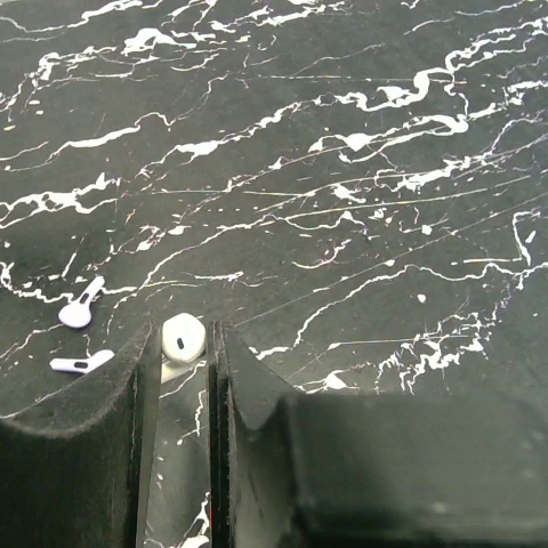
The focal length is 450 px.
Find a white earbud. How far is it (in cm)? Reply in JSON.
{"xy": [183, 335], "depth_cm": 14.4}
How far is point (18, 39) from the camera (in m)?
0.359
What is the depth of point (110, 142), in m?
0.307
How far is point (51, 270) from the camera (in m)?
0.259
